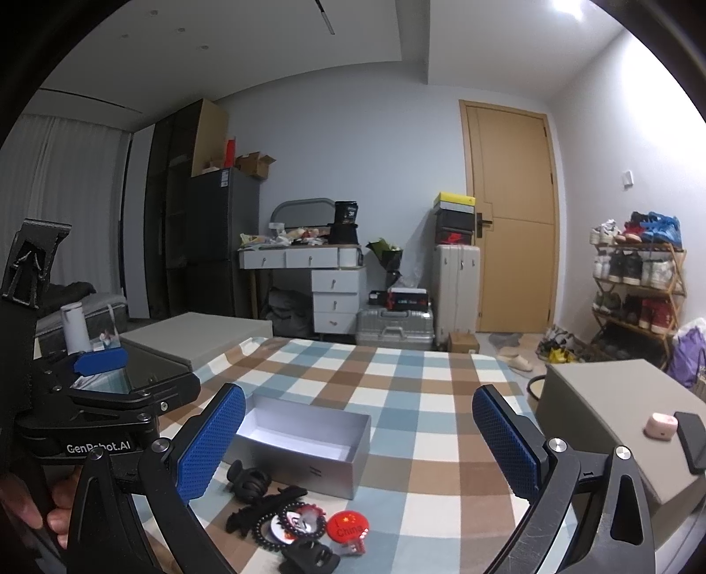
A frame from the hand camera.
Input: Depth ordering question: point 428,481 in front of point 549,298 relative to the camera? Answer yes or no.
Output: yes
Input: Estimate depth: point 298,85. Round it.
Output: The depth is 7 feet.
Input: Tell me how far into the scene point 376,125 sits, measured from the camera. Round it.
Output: Point 376,125 sits about 7 feet away.
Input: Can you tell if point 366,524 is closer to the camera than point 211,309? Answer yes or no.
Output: yes
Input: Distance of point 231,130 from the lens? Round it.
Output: 7 feet or so.
